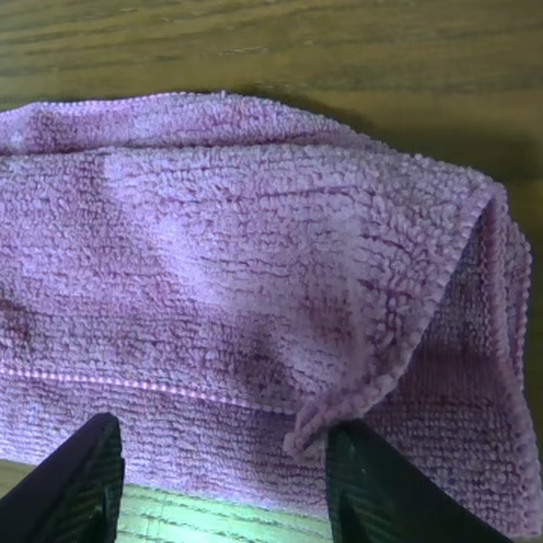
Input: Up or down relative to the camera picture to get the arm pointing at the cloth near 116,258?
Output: Shift up.
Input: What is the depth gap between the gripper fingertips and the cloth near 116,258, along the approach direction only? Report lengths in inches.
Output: I'd say 2.2 inches.
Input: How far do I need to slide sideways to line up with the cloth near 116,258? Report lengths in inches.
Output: Roughly 1.1 inches to the left.
